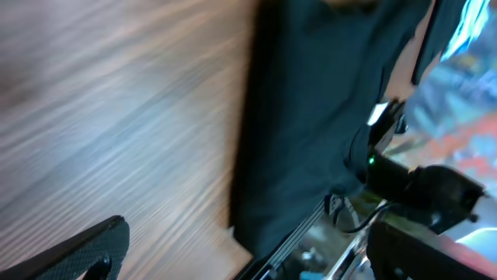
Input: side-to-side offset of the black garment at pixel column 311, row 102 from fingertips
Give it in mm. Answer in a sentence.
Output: Lining my fingers up with the black garment at pixel column 311, row 102 takes a sideways move of 42 mm right.
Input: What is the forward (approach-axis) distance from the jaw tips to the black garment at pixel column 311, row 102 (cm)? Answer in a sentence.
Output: Along the gripper's pointing direction, the black garment at pixel column 311, row 102 lies ahead of the fingertips by 9.4 cm.
